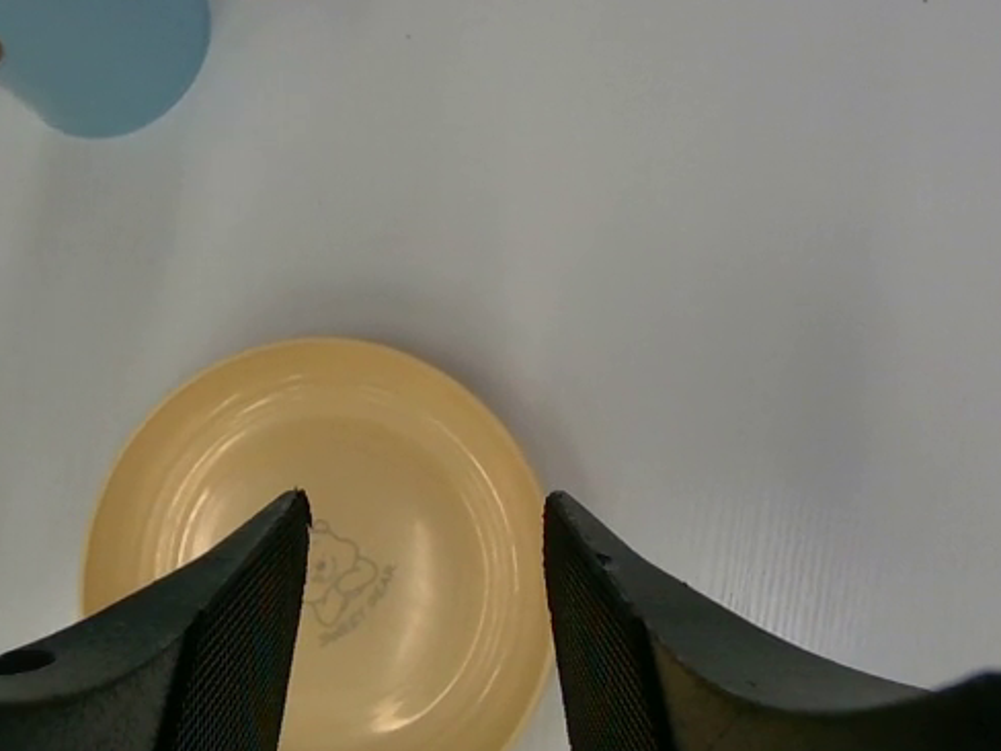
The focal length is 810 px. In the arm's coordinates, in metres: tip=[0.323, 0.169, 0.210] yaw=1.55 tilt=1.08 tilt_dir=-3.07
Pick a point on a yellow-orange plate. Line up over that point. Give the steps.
Yellow-orange plate: pixel (425, 628)
Spot straight below the gripper: (497, 532)
Gap right in the image: about -0.030 m
Gap up in the image: about -0.039 m
Image right, in the arm's axes = (cos(yaw), sin(yaw)) = (cos(1.55), sin(1.55)) = (0.021, 1.000)
Image up, in the arm's axes = (-sin(yaw), cos(yaw)) = (-1.000, 0.021)
Move = gap right * image right + gap up * image up = -0.030 * (0.021, 1.000) + (-0.039) * (-1.000, 0.021) = (0.038, -0.031) m
New position = tip + move = (0.323, 0.169) + (0.038, -0.031) = (0.361, 0.138) m
Distance to move = sqrt(0.038^2 + (-0.031)^2) = 0.049 m
Lined up before the move (within 0.02 m)? 0.049 >= 0.02, so no
